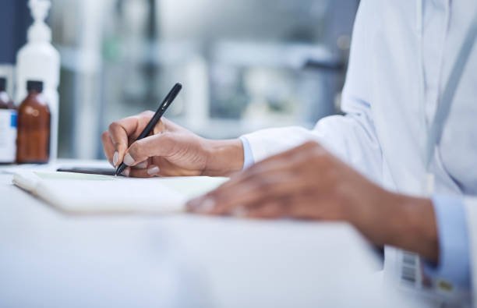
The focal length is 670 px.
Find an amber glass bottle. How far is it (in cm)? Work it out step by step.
Position in the image: (33, 126)
Endpoints: (32, 163), (35, 81)
Span in the image = √((35 − 32)² + (163 − 81)²) = 82 px
Actual span ≈ 14.0 cm
Depth = focal length × actual span / span in the image = 670 × 14.0 / 82 = 114.4 cm
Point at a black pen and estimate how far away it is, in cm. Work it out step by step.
Position in the image: (155, 118)
Endpoints: (115, 175), (179, 83)
Span in the image = √((179 − 115)² + (175 − 83)²) = 112 px
Actual span ≈ 15.8 cm
Depth = focal length × actual span / span in the image = 670 × 15.8 / 112 = 94.5 cm
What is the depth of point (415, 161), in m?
0.824
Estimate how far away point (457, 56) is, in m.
0.804
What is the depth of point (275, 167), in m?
0.550
